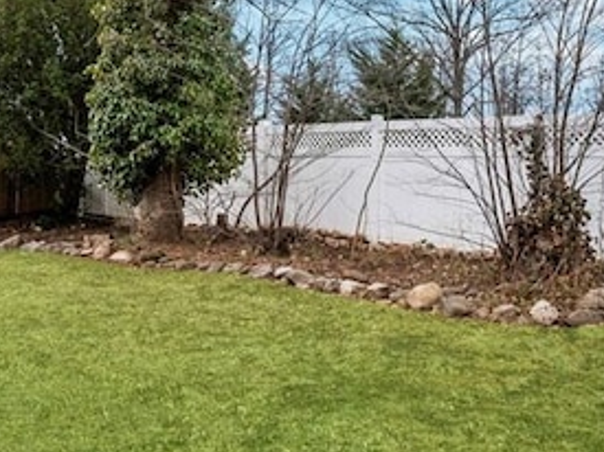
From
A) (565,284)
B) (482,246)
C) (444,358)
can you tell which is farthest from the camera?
(482,246)

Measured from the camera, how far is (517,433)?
3.03m

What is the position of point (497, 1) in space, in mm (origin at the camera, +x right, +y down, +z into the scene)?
(2470, -2841, 9493)

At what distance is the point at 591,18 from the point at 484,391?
11.1ft

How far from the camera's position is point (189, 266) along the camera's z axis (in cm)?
691

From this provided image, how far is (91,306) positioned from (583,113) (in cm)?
419

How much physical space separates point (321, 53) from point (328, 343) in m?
5.46

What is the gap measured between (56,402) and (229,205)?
256 inches

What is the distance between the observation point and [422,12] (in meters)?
16.9

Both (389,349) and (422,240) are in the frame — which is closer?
(389,349)

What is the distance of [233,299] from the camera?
215 inches

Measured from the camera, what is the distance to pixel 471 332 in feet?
15.1

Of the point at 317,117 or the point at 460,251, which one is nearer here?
the point at 460,251

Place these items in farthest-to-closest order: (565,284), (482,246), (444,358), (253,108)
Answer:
(253,108)
(482,246)
(565,284)
(444,358)

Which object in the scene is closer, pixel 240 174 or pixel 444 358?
pixel 444 358

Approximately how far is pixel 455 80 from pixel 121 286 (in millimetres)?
10071

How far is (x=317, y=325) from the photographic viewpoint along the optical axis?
15.5 feet

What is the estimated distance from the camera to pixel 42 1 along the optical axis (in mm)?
9541

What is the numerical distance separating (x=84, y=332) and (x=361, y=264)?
3030 millimetres

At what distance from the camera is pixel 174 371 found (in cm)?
381

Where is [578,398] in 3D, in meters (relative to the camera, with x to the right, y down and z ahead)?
(1.22, 0.75, 3.45)

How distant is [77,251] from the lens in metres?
7.92

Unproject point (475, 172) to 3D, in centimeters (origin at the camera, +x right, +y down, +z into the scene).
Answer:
(162, -51, 716)
